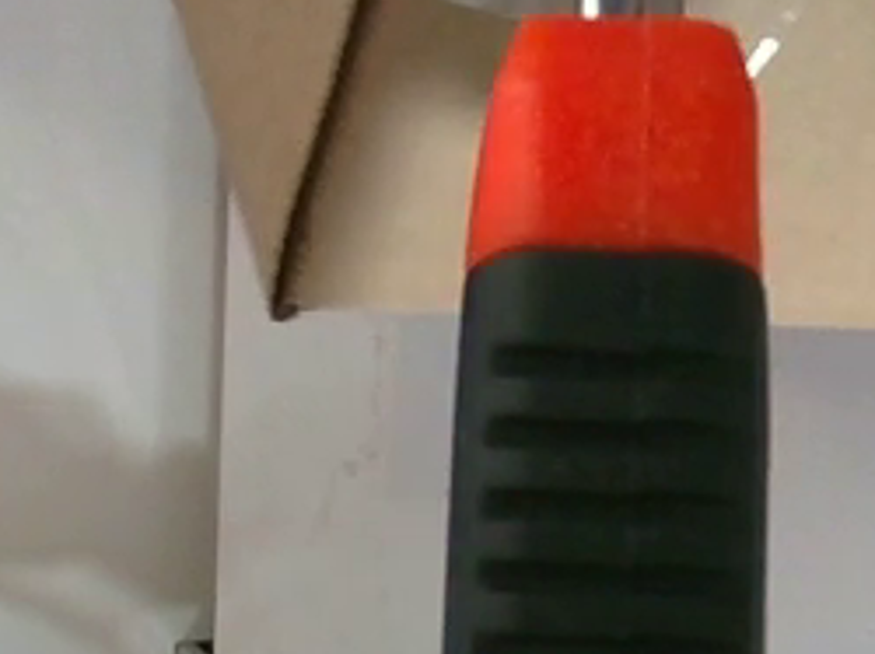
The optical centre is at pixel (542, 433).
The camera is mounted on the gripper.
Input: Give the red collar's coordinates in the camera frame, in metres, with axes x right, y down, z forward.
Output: 0.004, -0.014, 0.067
